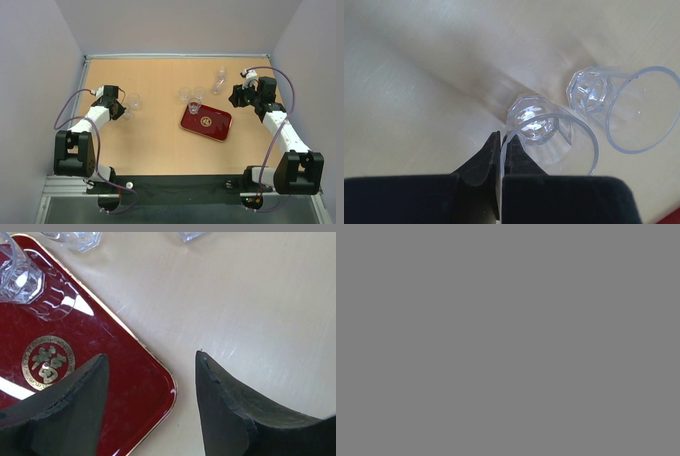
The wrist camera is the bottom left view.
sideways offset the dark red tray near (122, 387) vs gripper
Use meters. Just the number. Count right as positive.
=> -0.032
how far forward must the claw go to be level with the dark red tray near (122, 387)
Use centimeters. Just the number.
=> 5.6
